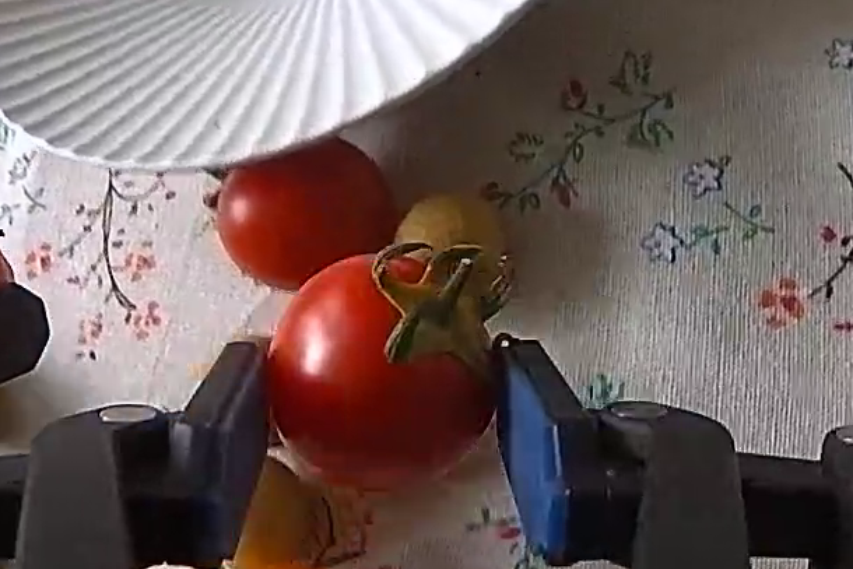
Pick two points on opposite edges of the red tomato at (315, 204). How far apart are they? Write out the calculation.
Real span ≈ 4.0 cm
Endpoints: (225, 246), (381, 174)
Span in the image = √((381 − 225)² + (246 − 174)²) = 172 px
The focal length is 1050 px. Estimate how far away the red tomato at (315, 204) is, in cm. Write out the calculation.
Distance = focal length × real span / span in the image = 1050 × 4.0 / 172 = 24.4 cm
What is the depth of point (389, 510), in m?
0.219
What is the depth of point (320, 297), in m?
0.133
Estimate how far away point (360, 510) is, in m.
0.221
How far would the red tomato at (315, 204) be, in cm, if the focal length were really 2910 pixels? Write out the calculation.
Distance = focal length × real span / span in the image = 2910 × 4.0 / 172 = 67.7 cm
